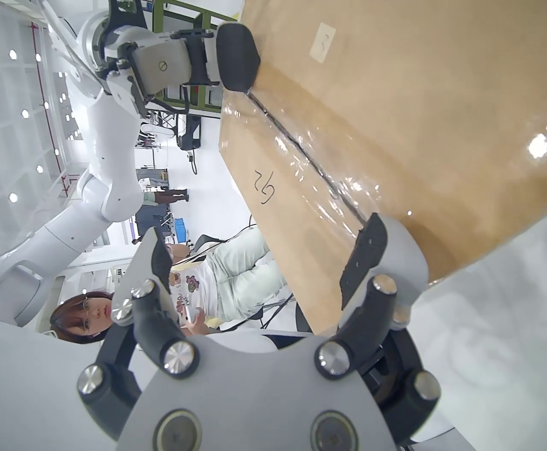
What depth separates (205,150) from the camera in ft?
10.115

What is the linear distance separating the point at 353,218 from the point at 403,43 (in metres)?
0.097

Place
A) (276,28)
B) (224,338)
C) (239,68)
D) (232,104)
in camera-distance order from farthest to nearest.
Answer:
1. (224,338)
2. (232,104)
3. (239,68)
4. (276,28)

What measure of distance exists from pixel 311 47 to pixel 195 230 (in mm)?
4069

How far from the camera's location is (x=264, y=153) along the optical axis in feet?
0.735

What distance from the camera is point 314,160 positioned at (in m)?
0.157

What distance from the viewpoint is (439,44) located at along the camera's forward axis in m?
0.077

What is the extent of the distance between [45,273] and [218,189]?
2451 millimetres

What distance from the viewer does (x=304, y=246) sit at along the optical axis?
0.604ft

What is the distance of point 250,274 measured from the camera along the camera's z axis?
95.2 centimetres

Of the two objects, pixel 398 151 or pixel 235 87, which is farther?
pixel 235 87

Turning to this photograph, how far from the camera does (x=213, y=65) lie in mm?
203

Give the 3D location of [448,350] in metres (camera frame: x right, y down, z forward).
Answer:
(0.224, 0.160, 0.221)

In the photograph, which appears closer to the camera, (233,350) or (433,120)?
(233,350)

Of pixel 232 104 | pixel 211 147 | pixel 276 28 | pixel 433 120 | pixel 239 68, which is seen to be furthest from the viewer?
pixel 211 147

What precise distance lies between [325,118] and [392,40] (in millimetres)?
56

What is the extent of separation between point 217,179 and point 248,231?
1.957 meters

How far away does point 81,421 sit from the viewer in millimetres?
214

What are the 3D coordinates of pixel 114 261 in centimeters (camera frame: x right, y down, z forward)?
(-450.9, 131.8, 601.1)

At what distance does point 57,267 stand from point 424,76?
0.597 meters

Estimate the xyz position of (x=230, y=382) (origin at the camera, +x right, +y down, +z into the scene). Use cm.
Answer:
(-0.9, 4.5, 5.4)

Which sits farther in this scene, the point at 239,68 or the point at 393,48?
the point at 239,68

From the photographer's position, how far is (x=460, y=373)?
21.0cm
